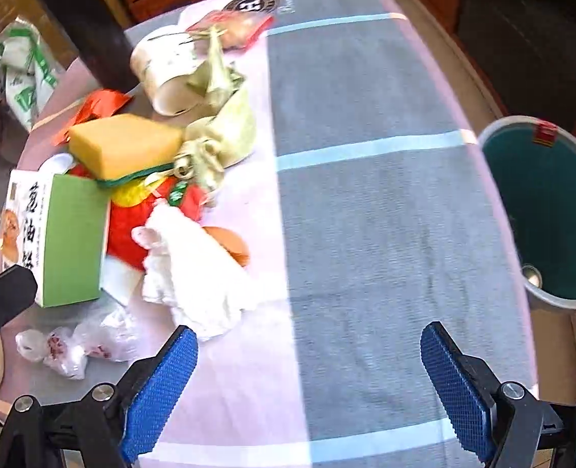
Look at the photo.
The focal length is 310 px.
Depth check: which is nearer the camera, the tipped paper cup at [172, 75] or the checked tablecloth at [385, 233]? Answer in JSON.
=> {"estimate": "checked tablecloth"}
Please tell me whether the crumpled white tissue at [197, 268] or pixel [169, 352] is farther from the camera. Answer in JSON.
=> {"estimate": "crumpled white tissue at [197, 268]"}
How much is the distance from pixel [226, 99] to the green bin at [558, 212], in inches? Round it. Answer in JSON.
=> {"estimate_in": 18}
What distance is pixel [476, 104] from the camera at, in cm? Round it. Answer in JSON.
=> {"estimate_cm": 79}
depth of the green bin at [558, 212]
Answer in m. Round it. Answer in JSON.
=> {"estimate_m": 0.33}
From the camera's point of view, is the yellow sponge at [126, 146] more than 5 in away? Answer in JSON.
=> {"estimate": true}
